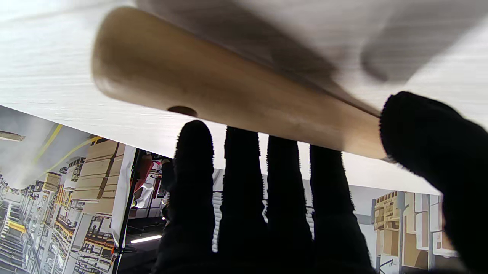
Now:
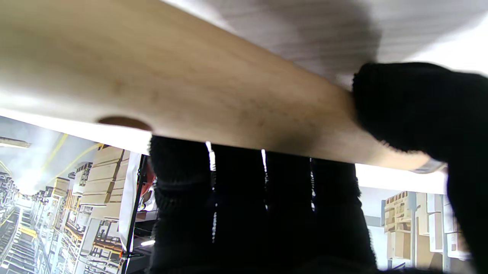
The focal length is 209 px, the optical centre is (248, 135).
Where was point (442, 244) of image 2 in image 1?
[428, 242]
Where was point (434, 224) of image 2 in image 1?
[421, 223]
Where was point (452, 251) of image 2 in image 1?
[437, 249]
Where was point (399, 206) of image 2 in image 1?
[388, 206]
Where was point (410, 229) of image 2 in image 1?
[398, 228]
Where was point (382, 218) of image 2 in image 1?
[372, 217]
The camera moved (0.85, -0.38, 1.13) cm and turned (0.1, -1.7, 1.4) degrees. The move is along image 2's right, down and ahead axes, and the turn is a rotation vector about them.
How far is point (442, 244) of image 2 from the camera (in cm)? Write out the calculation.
Match in image 1: (428, 242)
Lens distortion: small
Without the rotation = (428, 242) rotated by (-0.1, 1.7, -1.4) degrees = (442, 241)
Parallax in y = 241 - 244 = -3 px, too small to triangulate
Estimated depth ~ 52.8 cm
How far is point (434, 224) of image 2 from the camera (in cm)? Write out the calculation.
Match in image 1: (421, 223)
Lens distortion: small
Without the rotation = (421, 223) rotated by (-0.1, 1.7, -1.4) degrees = (434, 221)
Parallax in y = 221 - 224 = -3 px, too small to triangulate
Estimated depth ~ 54.2 cm
